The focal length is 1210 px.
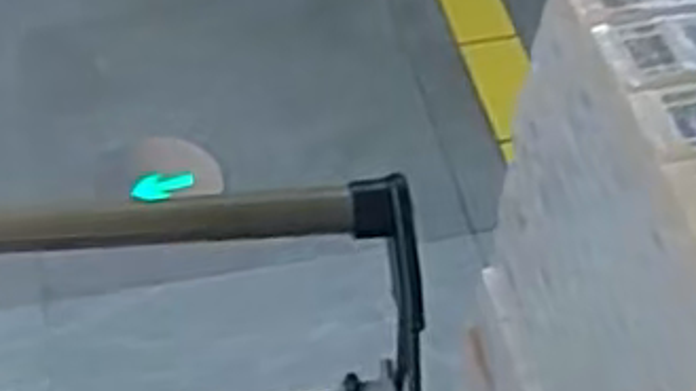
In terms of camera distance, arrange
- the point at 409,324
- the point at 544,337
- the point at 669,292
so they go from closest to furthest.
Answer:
the point at 669,292
the point at 544,337
the point at 409,324

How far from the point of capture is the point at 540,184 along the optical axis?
54.0cm

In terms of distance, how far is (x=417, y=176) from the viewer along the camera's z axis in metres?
1.93

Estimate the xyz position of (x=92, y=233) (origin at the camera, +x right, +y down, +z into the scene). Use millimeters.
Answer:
(-136, 20, 636)

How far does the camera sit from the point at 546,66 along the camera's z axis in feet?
1.66

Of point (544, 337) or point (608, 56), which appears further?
point (544, 337)

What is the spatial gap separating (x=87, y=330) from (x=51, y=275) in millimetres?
90

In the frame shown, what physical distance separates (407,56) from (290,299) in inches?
22.94

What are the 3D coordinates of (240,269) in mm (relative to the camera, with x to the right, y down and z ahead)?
(-145, 99, 1616)

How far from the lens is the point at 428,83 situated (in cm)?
200.5

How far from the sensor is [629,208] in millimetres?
459

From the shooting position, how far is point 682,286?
1.399ft

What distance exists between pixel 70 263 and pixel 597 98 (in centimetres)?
121.0

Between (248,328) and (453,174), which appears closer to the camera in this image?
(248,328)

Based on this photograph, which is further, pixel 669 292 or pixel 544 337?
pixel 544 337

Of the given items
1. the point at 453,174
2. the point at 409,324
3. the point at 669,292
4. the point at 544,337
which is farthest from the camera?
the point at 453,174

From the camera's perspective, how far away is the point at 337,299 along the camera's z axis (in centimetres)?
163.6

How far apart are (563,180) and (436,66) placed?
149.4 cm

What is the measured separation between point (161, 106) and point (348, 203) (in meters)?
1.41

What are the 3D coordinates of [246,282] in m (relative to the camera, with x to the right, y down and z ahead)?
(-0.136, 0.116, 1.616)

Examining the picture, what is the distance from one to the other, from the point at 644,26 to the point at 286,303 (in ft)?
3.90

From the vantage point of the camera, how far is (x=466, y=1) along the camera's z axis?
2.03 meters

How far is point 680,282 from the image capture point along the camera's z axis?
16.86 inches
